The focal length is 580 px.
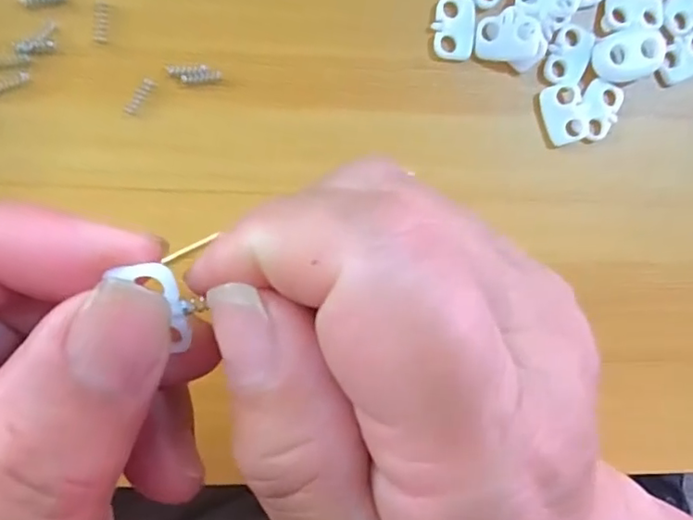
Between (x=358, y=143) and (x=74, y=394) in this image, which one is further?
(x=358, y=143)

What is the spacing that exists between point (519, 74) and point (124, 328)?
146 mm

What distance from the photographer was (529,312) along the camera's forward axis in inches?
3.72

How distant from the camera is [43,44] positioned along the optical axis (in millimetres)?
167

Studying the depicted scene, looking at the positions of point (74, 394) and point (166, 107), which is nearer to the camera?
point (74, 394)

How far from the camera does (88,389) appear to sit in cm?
8.7

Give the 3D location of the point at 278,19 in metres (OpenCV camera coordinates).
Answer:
(-0.020, -0.071, 0.174)

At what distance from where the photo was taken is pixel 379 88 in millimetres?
180

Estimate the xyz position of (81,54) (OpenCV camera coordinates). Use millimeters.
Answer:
(-77, -59, 170)

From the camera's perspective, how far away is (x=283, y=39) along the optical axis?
0.574ft

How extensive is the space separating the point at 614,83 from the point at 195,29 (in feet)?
0.426

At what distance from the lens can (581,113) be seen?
0.182m

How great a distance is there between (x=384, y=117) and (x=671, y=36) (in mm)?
96

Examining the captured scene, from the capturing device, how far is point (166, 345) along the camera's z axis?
96mm

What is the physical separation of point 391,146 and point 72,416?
125mm

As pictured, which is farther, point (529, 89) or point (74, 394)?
point (529, 89)

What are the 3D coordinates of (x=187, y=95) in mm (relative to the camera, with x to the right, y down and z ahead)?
(-47, -48, 172)

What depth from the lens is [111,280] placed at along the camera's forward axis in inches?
3.54

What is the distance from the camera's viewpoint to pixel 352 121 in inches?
7.08

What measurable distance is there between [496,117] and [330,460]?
0.435 feet

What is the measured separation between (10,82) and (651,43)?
7.53 inches
